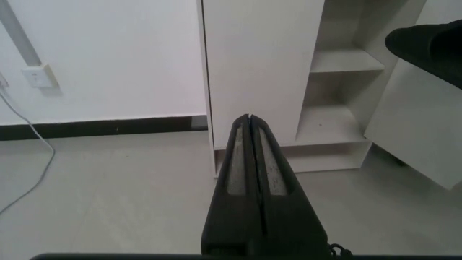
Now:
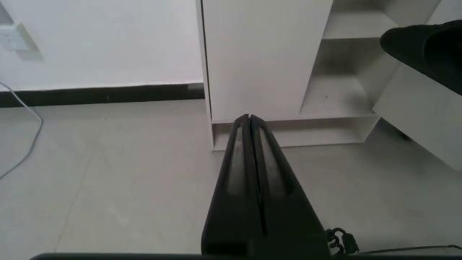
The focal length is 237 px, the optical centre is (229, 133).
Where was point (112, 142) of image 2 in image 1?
[119, 170]
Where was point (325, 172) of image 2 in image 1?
[324, 196]
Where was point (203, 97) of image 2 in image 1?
[206, 129]
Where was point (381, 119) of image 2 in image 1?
[373, 144]
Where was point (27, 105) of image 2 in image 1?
[42, 137]
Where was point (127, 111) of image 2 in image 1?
[134, 142]
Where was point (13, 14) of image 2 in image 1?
[42, 57]
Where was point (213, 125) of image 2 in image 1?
[215, 151]
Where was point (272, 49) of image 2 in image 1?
[266, 81]
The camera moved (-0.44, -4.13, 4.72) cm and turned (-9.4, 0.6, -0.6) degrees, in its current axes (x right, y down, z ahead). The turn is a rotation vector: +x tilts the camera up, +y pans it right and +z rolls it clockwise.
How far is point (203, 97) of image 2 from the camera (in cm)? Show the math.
Same point in image 1: (206, 129)
Lens distortion: small
Corrected for the turn = (206, 129) rotated by (9.4, -0.6, 0.6) degrees = (203, 89)
Shift in y = 89 − 97 = -8 px, too small to triangulate
Estimated depth ≈ 96.3 cm
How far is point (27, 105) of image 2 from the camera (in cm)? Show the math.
Same point in image 1: (42, 137)
Lens distortion: small
Corrected for the turn = (42, 137) rotated by (9.4, -0.6, 0.6) degrees = (36, 96)
Shift in x = 36 − 27 = 9 px, too small to triangulate
Estimated depth ≈ 92.2 cm
